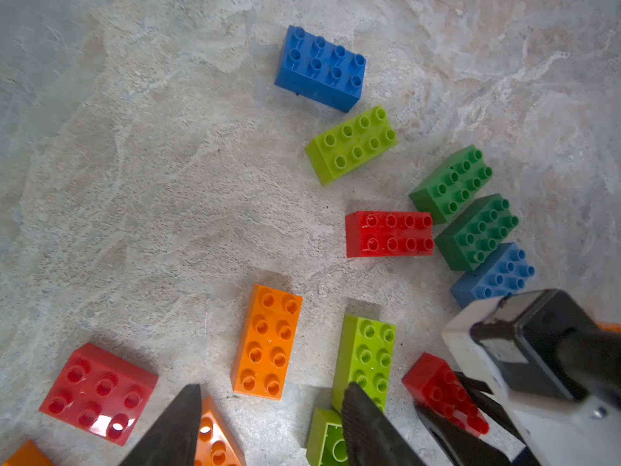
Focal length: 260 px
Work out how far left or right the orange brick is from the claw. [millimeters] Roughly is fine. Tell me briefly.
It's 3 millimetres to the left.
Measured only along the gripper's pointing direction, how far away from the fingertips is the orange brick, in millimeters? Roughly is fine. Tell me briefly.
Roughly 56 millimetres ahead of the tips.
